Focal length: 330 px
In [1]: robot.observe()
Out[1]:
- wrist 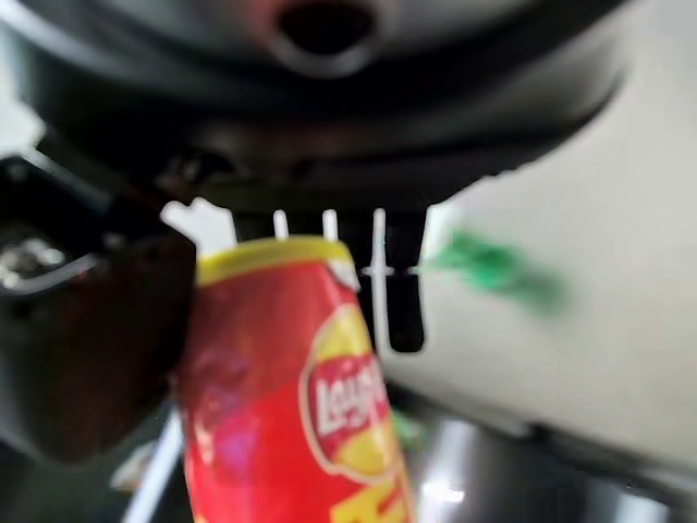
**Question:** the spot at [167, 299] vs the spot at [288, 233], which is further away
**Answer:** The spot at [288, 233].

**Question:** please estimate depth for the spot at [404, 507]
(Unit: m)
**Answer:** 0.10m.

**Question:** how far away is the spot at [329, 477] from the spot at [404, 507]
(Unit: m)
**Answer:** 0.03m.

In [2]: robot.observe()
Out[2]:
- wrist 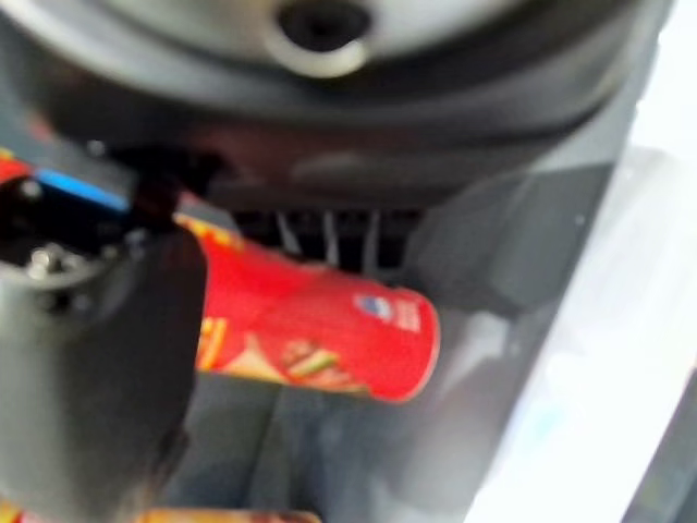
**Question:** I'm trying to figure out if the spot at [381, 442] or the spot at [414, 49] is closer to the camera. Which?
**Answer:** The spot at [414, 49].

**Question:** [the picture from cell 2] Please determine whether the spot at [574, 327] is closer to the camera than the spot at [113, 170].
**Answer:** Nope.

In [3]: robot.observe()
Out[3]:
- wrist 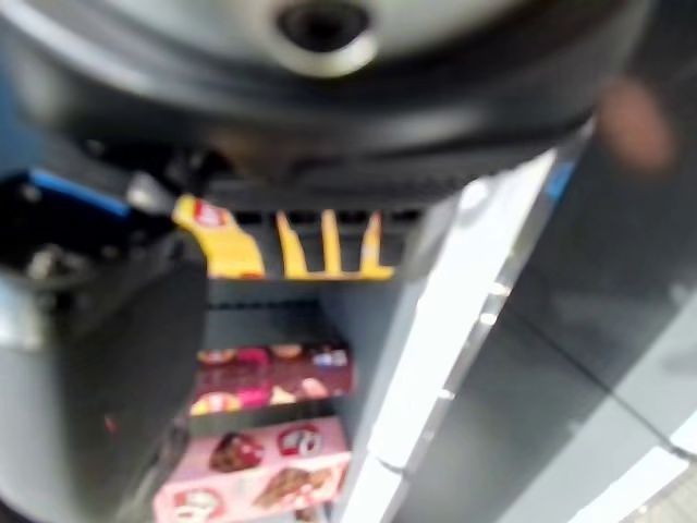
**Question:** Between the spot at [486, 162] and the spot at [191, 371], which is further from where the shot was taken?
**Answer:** The spot at [191, 371].

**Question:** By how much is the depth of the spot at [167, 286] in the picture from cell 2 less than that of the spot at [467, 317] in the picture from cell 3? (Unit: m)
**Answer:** 0.18m.

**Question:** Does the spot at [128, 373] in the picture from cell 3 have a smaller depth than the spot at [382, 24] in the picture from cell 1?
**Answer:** Nope.

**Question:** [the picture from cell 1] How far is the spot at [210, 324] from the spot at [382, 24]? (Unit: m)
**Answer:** 0.08m.

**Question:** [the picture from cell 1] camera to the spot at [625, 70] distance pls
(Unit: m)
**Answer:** 0.20m.

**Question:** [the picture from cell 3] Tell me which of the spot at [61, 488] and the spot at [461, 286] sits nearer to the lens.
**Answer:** The spot at [61, 488].

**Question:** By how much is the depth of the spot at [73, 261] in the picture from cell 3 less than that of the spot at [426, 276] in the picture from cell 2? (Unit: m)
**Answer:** 0.13m.

